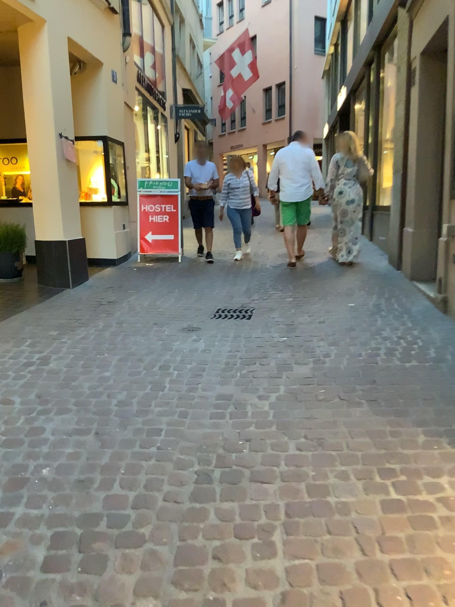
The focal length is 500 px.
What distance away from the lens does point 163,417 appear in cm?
269

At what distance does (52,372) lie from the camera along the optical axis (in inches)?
128

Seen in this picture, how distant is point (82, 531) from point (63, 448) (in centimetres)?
61

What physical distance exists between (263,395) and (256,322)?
1.48 meters

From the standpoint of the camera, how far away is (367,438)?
2.37 meters

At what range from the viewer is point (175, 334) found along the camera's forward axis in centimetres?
408

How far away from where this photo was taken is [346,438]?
2385 mm

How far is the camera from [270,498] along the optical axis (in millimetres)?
1982

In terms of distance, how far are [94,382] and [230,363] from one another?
0.90 meters

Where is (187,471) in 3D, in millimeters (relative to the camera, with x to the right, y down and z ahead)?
(-171, 763, 2191)

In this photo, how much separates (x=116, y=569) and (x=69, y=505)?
16.0 inches

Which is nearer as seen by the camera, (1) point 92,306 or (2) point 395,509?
(2) point 395,509

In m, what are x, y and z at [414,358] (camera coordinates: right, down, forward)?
(1.25, 0.41, 3.33)

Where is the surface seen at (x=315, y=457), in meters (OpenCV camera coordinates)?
(0.40, 0.72, 2.24)

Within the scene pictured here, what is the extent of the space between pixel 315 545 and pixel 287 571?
151mm

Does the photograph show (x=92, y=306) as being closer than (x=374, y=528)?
No

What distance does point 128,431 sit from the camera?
2.54 meters

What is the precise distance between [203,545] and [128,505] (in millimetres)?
379

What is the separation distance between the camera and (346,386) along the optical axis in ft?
9.72

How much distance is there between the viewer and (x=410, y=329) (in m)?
3.91
